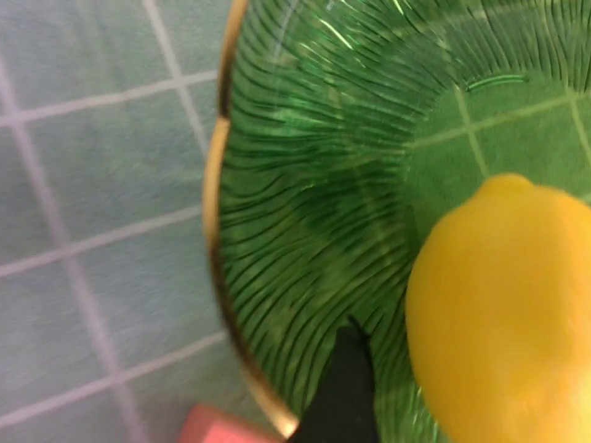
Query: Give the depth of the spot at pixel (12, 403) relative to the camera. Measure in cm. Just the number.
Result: 16.9
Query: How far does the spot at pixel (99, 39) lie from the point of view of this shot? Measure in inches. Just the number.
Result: 7.2
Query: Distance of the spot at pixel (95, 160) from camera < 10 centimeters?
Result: no
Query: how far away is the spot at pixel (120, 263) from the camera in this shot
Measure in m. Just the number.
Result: 0.179
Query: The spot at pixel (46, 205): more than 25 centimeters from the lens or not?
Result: no
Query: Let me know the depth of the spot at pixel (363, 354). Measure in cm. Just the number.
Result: 9.9
